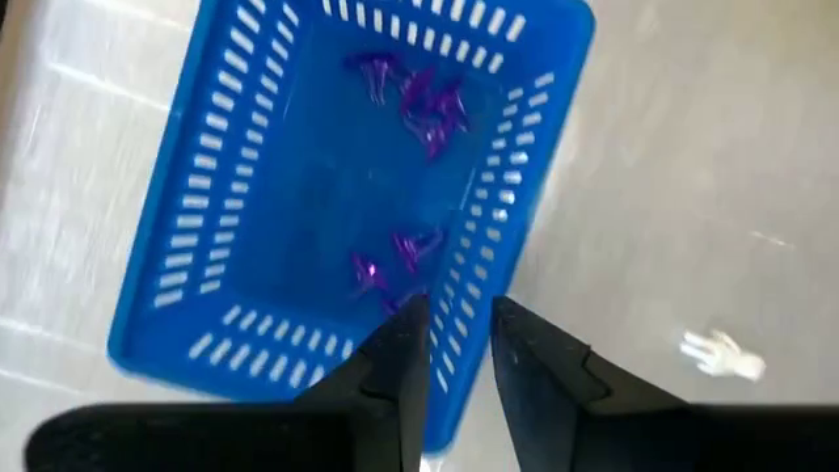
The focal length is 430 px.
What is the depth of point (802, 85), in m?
0.192
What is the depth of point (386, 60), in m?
0.178
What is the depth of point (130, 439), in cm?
3.6
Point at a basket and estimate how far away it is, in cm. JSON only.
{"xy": [292, 176], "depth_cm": 18.2}
